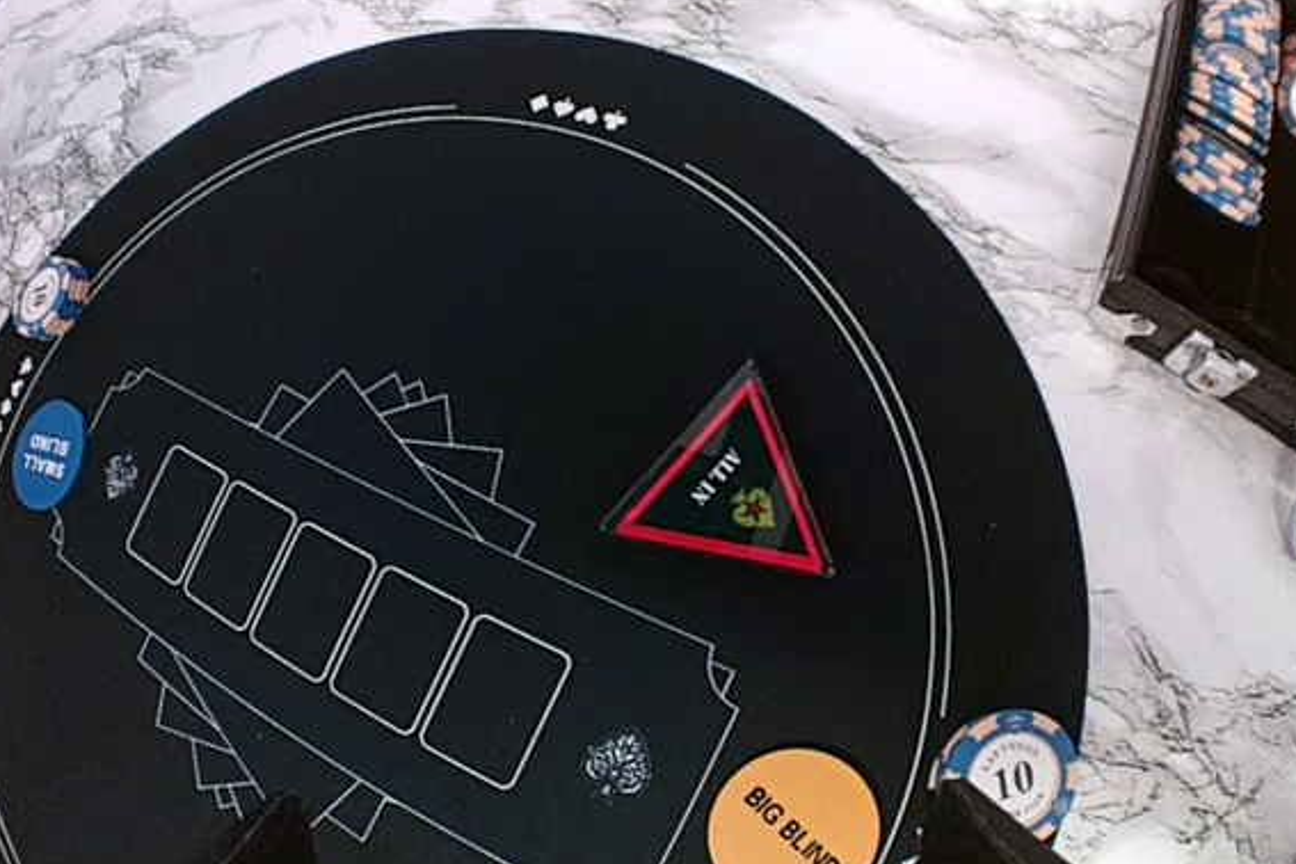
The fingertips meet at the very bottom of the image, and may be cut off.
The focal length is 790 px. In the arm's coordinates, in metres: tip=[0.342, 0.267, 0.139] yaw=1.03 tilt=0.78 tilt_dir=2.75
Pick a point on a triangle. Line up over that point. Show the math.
Triangle: at (723, 492)
Where the gripper would land: (682, 763)
Offset right in the picture ≈ 0.015 m
Offset up in the picture ≈ 0.079 m
Picture right, in the arm's axes = (cos(yaw), sin(yaw)) = (cos(1.03), sin(1.03)) = (0.515, 0.857)
Picture up, in the arm's axes = (-sin(yaw), cos(yaw)) = (-0.857, 0.515)
Move = offset right * picture right + offset up * picture up = 0.015 * (0.515, 0.857) + 0.079 * (-0.857, 0.515) = (-0.060, 0.054) m
Goal = tip + move = (0.342, 0.267) + (-0.060, 0.054) = (0.282, 0.321) m
Length of the move = sqrt((-0.060)^2 + 0.054^2) = 0.081 m
Lined up before the move (within 0.02 m)? 0.081 >= 0.02, so no
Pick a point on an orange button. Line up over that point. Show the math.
Orange button: at (794, 830)
Where the gripper would land: (682, 763)
Offset right in the picture ≈ 0.031 m
Offset up in the picture ≈ -0.021 m
Picture right, in the arm's axes = (cos(yaw), sin(yaw)) = (cos(1.03), sin(1.03)) = (0.515, 0.857)
Picture up, in the arm's axes = (-sin(yaw), cos(yaw)) = (-0.857, 0.515)
Move = offset right * picture right + offset up * picture up = 0.031 * (0.515, 0.857) + (-0.021) * (-0.857, 0.515) = (0.034, 0.016) m
Goal = tip + move = (0.342, 0.267) + (0.034, 0.016) = (0.376, 0.283) m
Length of the move = sqrt(0.034^2 + 0.016^2) = 0.038 m
Lined up before the move (within 0.02 m)? 0.038 >= 0.02, so no
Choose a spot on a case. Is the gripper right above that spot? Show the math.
Case: at (1249, 154)
Where the gripper would land: (682, 763)
Offset right in the picture ≈ 0.224 m
Offset up in the picture ≈ 0.185 m
Picture right, in the arm's axes = (cos(yaw), sin(yaw)) = (cos(1.03), sin(1.03)) = (0.515, 0.857)
Picture up, in the arm's axes = (-sin(yaw), cos(yaw)) = (-0.857, 0.515)
Move = offset right * picture right + offset up * picture up = 0.224 * (0.515, 0.857) + 0.185 * (-0.857, 0.515) = (-0.043, 0.287) m
Goal = tip + move = (0.342, 0.267) + (-0.043, 0.287) = (0.299, 0.554) m
Length of the move = sqrt((-0.043)^2 + 0.287^2) = 0.290 m
Lined up (within 0.02 m)? 0.290 >= 0.02, so no
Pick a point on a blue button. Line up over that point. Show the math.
Blue button: at (46, 458)
Where the gripper would land: (682, 763)
Offset right in the picture ≈ -0.262 m
Offset up in the picture ≈ 0.105 m
Picture right, in the arm's axes = (cos(yaw), sin(yaw)) = (cos(1.03), sin(1.03)) = (0.515, 0.857)
Picture up, in the arm's axes = (-sin(yaw), cos(yaw)) = (-0.857, 0.515)
Move = offset right * picture right + offset up * picture up = -0.262 * (0.515, 0.857) + 0.105 * (-0.857, 0.515) = (-0.225, -0.170) m
Goal = tip + move = (0.342, 0.267) + (-0.225, -0.170) = (0.117, 0.097) m
Length of the move = sqrt((-0.225)^2 + (-0.170)^2) = 0.282 m
Lined up before the move (within 0.02 m)? 0.282 >= 0.02, so no
